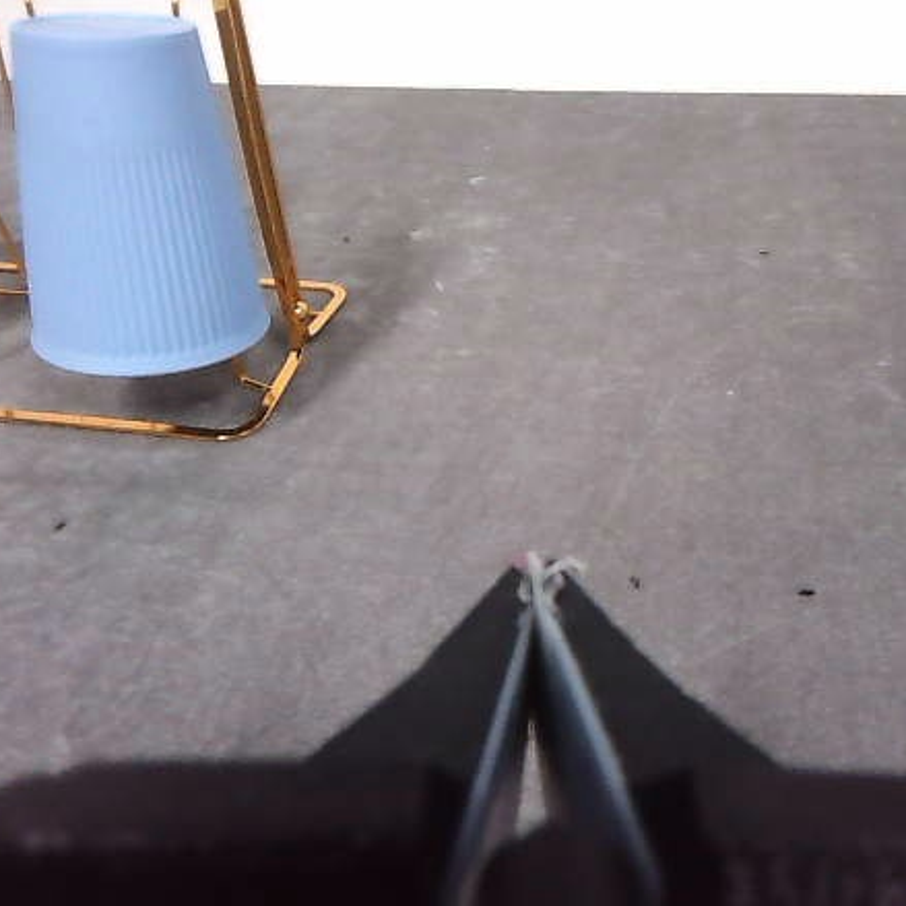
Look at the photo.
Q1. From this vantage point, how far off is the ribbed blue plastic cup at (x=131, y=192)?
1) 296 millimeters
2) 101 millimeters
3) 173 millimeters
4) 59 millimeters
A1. 1

